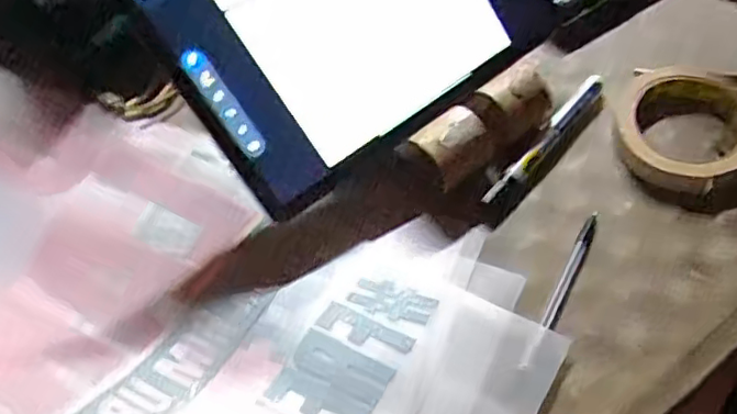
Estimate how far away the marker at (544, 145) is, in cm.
46.1
